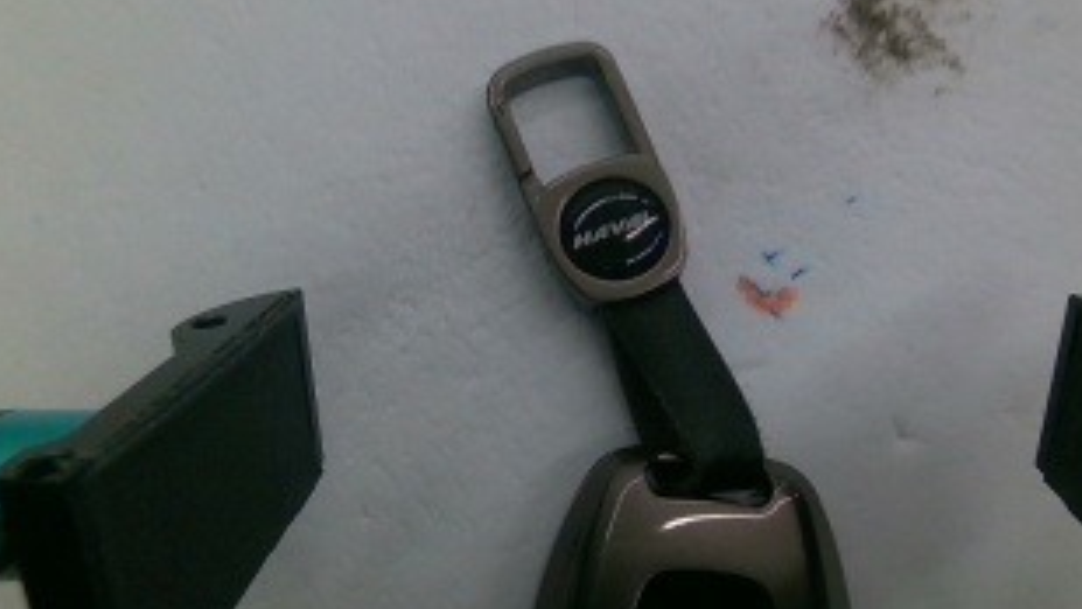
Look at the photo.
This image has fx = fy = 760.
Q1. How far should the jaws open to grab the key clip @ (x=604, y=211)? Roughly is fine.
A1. 2 cm.

